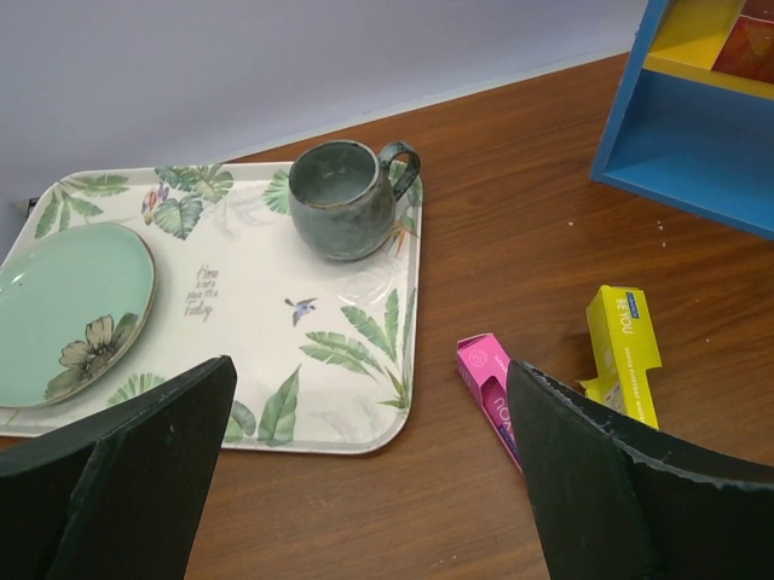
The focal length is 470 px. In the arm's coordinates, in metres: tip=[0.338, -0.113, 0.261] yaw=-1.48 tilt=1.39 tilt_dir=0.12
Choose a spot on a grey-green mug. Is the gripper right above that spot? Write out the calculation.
Grey-green mug: pixel (345, 178)
Going straight down, the gripper lands at: (425, 494)
Gap right in the picture ≈ -0.058 m
Gap up in the picture ≈ 0.262 m
Picture right, in the arm's axes = (cos(yaw), sin(yaw)) = (cos(-1.48), sin(-1.48)) = (0.091, -0.996)
Picture up, in the arm's axes = (-sin(yaw), cos(yaw)) = (0.996, 0.091)
Move = gap right · picture right + gap up · picture up = -0.058 · (0.091, -0.996) + 0.262 · (0.996, 0.091) = (0.256, 0.082) m
Target = tip + move = (0.338, -0.113) + (0.256, 0.082) = (0.594, -0.031) m
Length of the move = √(0.256² + 0.082²) = 0.269 m
Lined up (within 0.02 m)? 0.269 ≥ 0.02, so no
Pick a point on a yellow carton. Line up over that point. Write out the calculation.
Yellow carton: pixel (624, 347)
Going straight down, the gripper lands at: (425, 494)
Gap right in the picture ≈ 0.144 m
Gap up in the picture ≈ 0.077 m
Picture right, in the arm's axes = (cos(yaw), sin(yaw)) = (cos(-1.48), sin(-1.48)) = (0.091, -0.996)
Picture up, in the arm's axes = (-sin(yaw), cos(yaw)) = (0.996, 0.091)
Move = gap right · picture right + gap up · picture up = 0.144 · (0.091, -0.996) + 0.077 · (0.996, 0.091) = (0.090, -0.136) m
Target = tip + move = (0.338, -0.113) + (0.090, -0.136) = (0.428, -0.249) m
Length of the move = √(0.090² + (-0.136)²) = 0.163 m
Lined up to begin with (within 0.02 m)? 0.163 ≥ 0.02, so no
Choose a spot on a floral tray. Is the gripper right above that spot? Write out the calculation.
Floral tray: pixel (316, 331)
Going straight down, the gripper lands at: (425, 494)
Gap right in the picture ≈ -0.093 m
Gap up in the picture ≈ 0.138 m
Picture right, in the arm's axes = (cos(yaw), sin(yaw)) = (cos(-1.48), sin(-1.48)) = (0.091, -0.996)
Picture up, in the arm's axes = (-sin(yaw), cos(yaw)) = (0.996, 0.091)
Move = gap right · picture right + gap up · picture up = -0.093 · (0.091, -0.996) + 0.138 · (0.996, 0.091) = (0.129, 0.105) m
Target = tip + move = (0.338, -0.113) + (0.129, 0.105) = (0.467, -0.008) m
Length of the move = √(0.129² + 0.105²) = 0.166 m
Lined up (within 0.02 m)? 0.166 ≥ 0.02, so no
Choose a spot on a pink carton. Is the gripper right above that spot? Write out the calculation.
Pink carton: pixel (481, 359)
Going straight down, the gripper lands at: (425, 494)
Gap right in the picture ≈ 0.050 m
Gap up in the picture ≈ 0.090 m
Picture right, in the arm's axes = (cos(yaw), sin(yaw)) = (cos(-1.48), sin(-1.48)) = (0.091, -0.996)
Picture up, in the arm's axes = (-sin(yaw), cos(yaw)) = (0.996, 0.091)
Move = gap right · picture right + gap up · picture up = 0.050 · (0.091, -0.996) + 0.090 · (0.996, 0.091) = (0.094, -0.042) m
Target = tip + move = (0.338, -0.113) + (0.094, -0.042) = (0.432, -0.155) m
Length of the move = √(0.094² + (-0.042)²) = 0.103 m
Lined up (within 0.02 m)? 0.103 ≥ 0.02, so no
